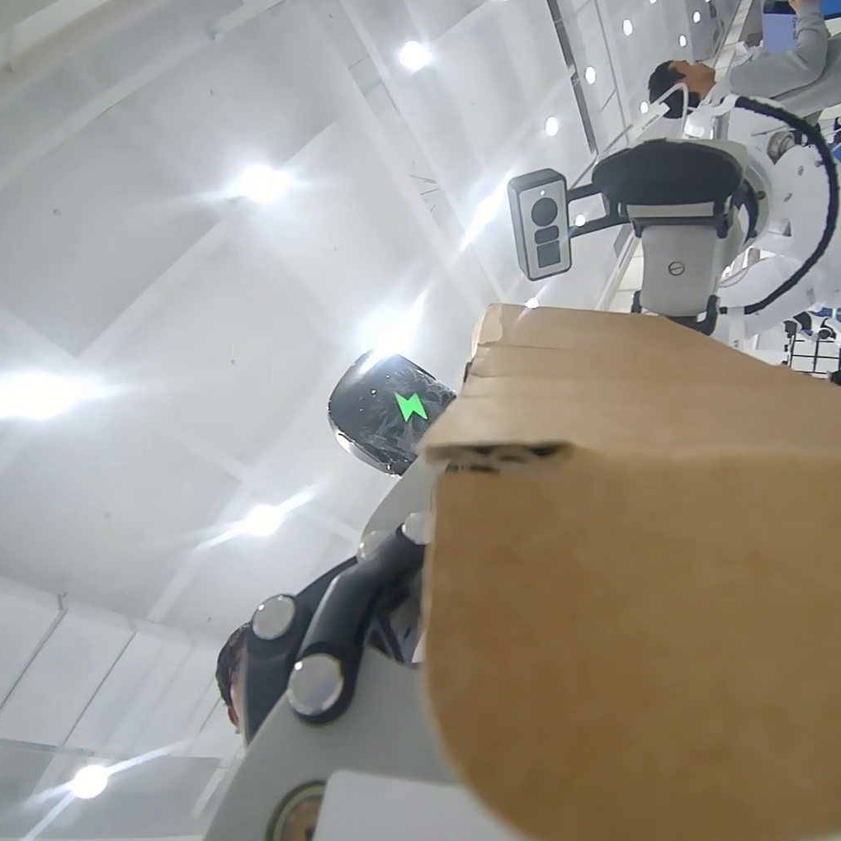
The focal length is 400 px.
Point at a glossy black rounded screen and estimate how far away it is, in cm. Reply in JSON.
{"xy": [362, 421], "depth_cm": 55.0}
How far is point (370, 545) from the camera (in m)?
0.08
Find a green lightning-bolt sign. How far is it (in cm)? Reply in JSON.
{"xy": [409, 408], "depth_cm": 55.7}
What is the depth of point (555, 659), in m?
0.05
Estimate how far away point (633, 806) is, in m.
0.04
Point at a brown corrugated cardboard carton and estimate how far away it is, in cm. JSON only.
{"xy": [659, 592], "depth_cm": 5.1}
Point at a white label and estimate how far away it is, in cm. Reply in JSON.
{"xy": [379, 825], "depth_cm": 4.3}
